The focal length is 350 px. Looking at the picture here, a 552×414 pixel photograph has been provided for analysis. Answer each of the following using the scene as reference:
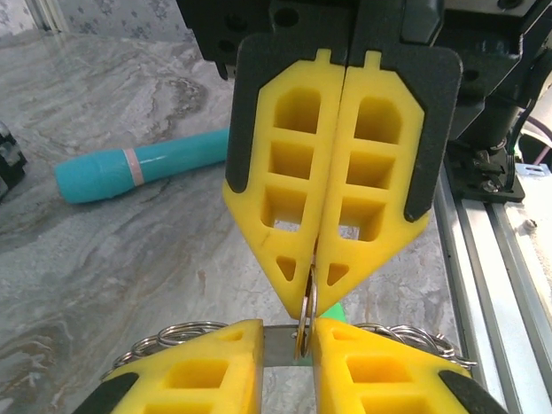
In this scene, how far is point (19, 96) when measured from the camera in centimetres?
48.1

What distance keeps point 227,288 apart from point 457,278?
0.189 metres

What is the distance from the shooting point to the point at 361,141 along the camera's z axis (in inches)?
3.20

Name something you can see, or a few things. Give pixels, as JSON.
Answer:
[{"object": "keyring", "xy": [304, 323]}]

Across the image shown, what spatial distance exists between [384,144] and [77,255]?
0.293 metres

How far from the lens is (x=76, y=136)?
416 mm

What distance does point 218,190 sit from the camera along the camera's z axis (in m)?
0.354

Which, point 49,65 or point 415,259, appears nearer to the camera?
point 415,259

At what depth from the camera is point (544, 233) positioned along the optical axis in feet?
1.044

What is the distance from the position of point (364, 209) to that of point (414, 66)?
0.035 meters

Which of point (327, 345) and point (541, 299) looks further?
point (541, 299)

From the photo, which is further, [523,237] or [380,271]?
[523,237]

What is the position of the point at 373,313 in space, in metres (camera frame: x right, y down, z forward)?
(0.074, 0.080, 0.261)

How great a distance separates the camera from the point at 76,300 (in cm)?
26.5

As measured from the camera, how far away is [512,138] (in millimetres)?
367

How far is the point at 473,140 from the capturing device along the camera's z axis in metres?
0.380

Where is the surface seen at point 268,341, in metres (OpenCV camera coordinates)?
(-0.002, 0.038, 0.097)

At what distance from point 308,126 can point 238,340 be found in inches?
2.23
